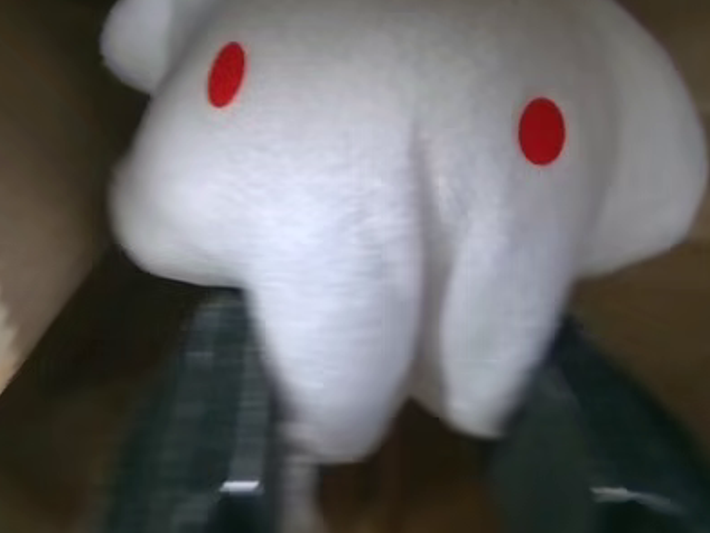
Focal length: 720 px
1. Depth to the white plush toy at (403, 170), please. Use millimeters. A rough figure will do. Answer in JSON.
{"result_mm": 61}
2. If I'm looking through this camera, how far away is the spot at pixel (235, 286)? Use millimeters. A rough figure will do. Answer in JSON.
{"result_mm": 71}
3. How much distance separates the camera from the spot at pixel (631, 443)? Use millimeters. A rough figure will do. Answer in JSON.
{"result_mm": 64}
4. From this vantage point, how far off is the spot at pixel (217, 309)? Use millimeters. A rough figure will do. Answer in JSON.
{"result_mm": 71}
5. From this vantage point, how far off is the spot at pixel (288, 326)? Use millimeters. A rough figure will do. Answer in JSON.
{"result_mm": 66}
